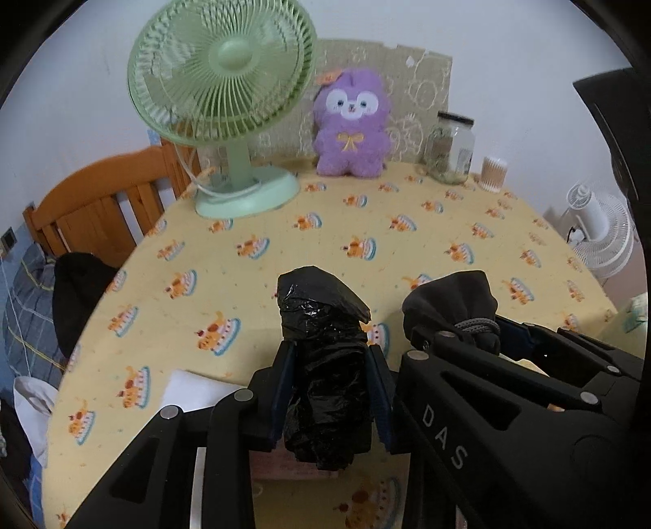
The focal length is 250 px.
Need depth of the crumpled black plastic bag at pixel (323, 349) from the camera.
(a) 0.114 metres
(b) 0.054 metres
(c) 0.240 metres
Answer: a
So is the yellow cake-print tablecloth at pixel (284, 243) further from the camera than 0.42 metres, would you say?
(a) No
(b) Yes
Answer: a
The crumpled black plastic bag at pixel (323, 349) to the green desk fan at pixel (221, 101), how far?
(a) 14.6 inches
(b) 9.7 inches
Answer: b
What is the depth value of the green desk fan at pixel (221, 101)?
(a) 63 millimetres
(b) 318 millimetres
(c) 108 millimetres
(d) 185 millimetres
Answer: d
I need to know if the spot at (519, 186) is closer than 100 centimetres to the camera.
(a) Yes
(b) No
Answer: a
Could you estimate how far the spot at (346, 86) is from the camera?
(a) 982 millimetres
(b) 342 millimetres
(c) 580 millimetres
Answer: b
